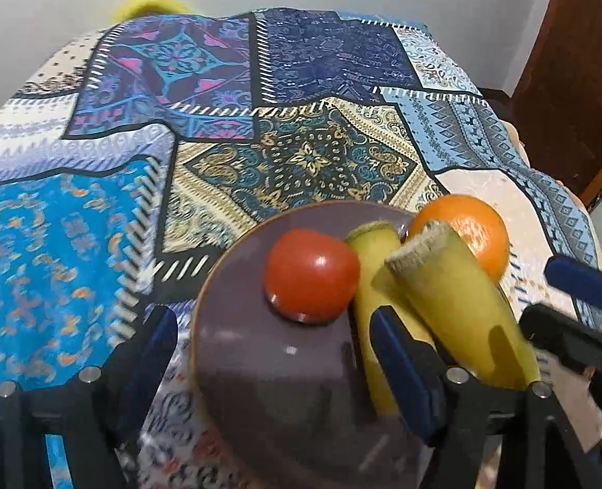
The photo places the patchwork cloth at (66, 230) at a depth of 182mm.
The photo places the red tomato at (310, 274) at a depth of 151mm.
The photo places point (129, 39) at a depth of 288mm.
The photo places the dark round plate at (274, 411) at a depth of 139mm.
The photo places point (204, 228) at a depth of 211mm.
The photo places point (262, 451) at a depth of 122mm.
